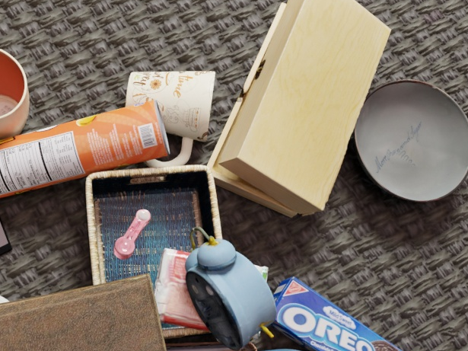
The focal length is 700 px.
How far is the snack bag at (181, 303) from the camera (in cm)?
72.5
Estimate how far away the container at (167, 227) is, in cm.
78.3
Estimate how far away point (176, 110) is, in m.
0.78
